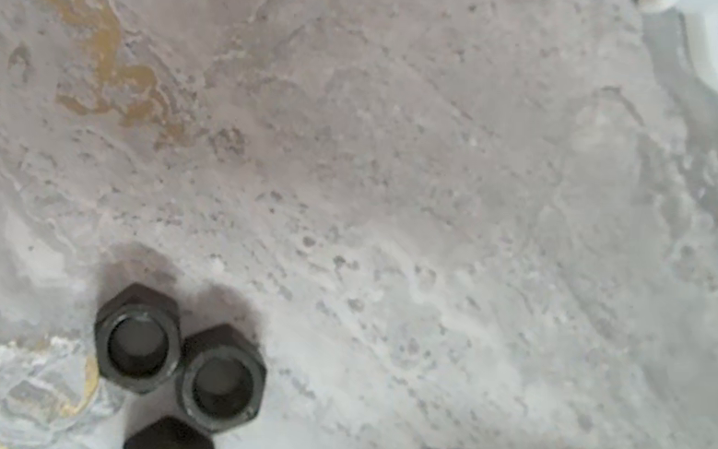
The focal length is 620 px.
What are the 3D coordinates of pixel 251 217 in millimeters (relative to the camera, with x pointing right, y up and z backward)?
(-24, 2, -136)

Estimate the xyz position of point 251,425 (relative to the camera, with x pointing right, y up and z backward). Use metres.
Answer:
(-0.025, -0.042, -0.145)

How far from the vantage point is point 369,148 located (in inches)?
5.56

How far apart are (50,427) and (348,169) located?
84 mm

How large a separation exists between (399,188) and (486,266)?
0.03 metres

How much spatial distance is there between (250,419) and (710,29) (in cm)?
12.7

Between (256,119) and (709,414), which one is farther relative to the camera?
(709,414)

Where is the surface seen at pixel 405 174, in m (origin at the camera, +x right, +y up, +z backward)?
(0.009, 0.011, -0.145)

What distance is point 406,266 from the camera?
0.15m

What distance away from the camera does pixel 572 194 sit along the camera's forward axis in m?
0.16

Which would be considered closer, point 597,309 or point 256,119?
point 256,119

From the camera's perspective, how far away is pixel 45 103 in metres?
0.12

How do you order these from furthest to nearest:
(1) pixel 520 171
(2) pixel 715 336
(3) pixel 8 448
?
1. (2) pixel 715 336
2. (1) pixel 520 171
3. (3) pixel 8 448

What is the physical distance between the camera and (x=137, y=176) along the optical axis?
0.414 ft

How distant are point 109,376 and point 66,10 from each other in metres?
0.07

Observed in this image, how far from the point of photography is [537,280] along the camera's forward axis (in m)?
0.16

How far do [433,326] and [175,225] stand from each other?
0.06m

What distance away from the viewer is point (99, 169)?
0.404 feet

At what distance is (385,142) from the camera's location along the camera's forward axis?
14.2 centimetres

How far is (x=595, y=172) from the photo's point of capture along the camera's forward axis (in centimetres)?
15.9

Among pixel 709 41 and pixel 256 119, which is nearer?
pixel 256 119

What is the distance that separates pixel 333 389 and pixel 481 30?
3.23 inches

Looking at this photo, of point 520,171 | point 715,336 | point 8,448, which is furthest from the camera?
point 715,336
